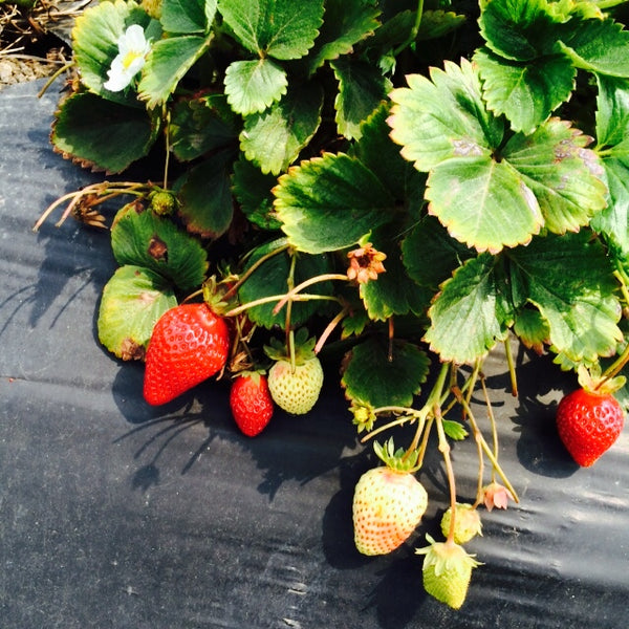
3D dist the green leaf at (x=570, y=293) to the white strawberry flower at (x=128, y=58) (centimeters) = 22.3
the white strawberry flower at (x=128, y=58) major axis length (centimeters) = 3.1
